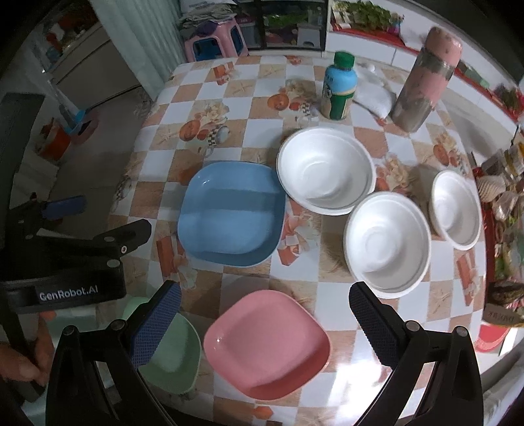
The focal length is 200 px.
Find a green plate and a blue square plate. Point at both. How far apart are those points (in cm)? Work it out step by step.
Green plate: pixel (174, 354), depth ≈ 22.7 cm
Blue square plate: pixel (233, 213), depth ≈ 27.5 cm
Difference in the image plane ≈ 22.1 cm
Depth difference = 27.5 - 22.7 = 4.8 cm
Straight-line distance = sqrt(difference in the image plane^2 + depth difference^2) = sqrt(22.1^2 + 4.8^2) = 22.6 cm
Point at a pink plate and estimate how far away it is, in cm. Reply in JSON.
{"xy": [267, 344], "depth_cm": 22.9}
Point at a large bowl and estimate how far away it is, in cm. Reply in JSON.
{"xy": [326, 169], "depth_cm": 27.9}
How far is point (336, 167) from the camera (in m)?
0.275
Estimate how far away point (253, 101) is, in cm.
33.3
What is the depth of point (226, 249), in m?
0.263
